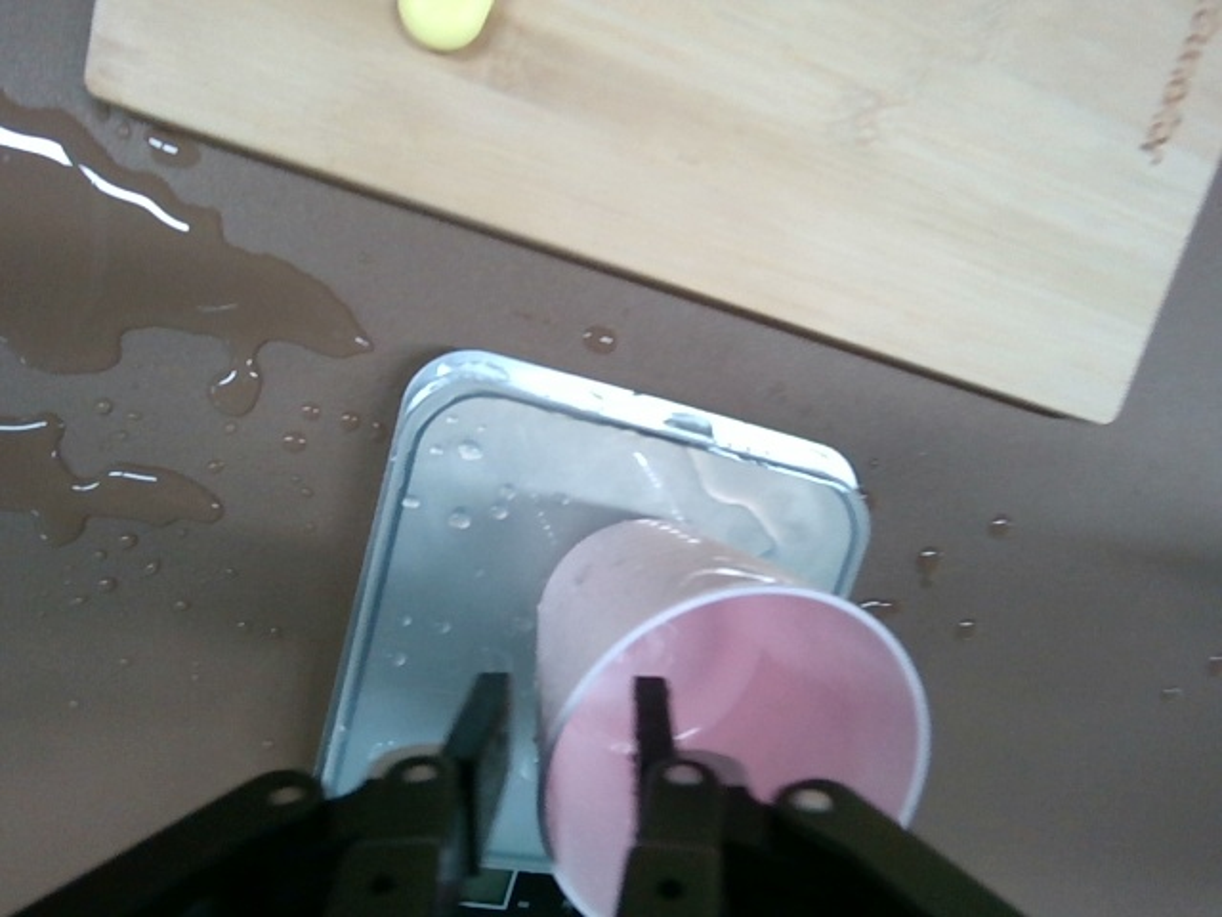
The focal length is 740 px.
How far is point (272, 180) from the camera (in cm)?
20.8
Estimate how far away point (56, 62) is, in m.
0.193
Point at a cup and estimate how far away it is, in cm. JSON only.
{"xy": [791, 686], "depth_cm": 19.3}
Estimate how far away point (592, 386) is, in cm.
21.2
